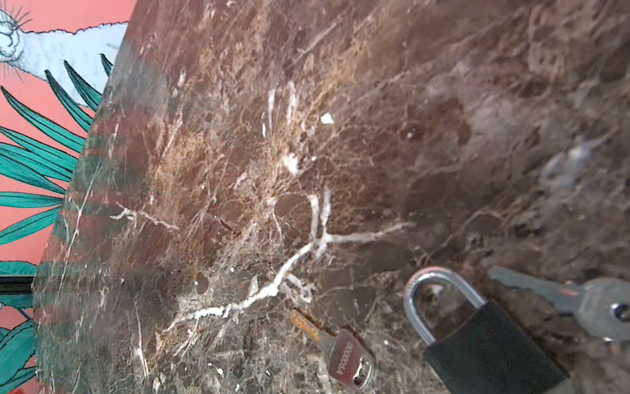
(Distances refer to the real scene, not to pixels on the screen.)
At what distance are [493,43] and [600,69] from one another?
0.112 feet

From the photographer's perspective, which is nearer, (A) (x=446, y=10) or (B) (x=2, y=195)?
(A) (x=446, y=10)

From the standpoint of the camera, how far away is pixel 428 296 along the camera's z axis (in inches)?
6.32

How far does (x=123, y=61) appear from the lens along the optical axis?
1.370 feet

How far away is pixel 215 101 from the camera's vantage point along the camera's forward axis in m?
0.277

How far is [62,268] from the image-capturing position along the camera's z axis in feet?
1.718

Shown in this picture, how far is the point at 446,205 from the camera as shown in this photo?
162mm

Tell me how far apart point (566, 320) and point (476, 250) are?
32 millimetres

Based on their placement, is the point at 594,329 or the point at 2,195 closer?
the point at 594,329

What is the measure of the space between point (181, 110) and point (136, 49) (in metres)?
0.148

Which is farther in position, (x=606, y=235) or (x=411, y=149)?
(x=411, y=149)

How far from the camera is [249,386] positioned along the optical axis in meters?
0.217

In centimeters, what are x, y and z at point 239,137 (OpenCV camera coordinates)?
(-5.4, -3.8, 25.3)

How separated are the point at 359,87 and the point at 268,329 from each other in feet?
0.437

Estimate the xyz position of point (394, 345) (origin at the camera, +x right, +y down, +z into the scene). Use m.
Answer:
(0.032, 0.061, 0.166)

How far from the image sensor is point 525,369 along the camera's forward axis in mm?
127

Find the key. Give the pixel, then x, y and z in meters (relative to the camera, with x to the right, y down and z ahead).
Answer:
(335, 351), at (0.009, 0.070, 0.179)

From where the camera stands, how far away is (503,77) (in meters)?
0.156
